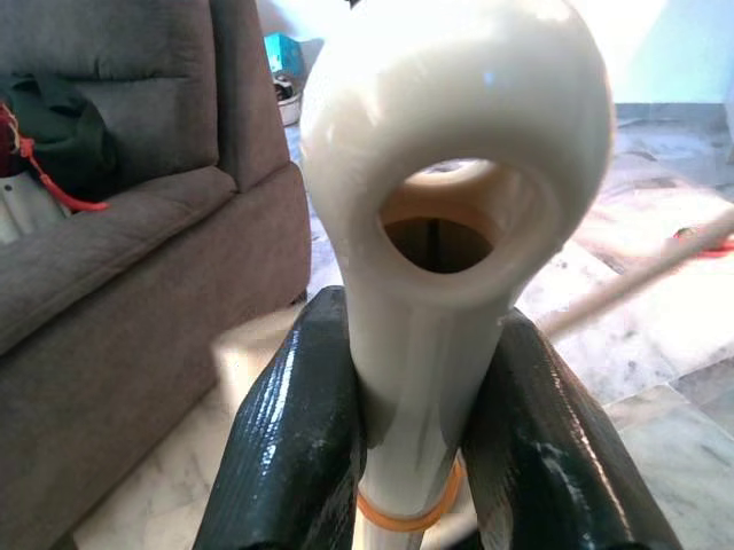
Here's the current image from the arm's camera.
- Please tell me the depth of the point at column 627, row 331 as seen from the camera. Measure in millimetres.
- Close to 1126 mm.
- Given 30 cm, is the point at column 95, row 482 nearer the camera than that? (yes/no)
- no
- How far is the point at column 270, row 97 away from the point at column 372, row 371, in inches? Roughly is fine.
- Just about 41 in.
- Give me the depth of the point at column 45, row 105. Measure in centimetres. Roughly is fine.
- 85 cm from the camera.
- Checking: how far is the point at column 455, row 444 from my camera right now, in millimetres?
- Approximately 79 mm.
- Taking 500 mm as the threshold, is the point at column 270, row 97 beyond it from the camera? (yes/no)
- yes
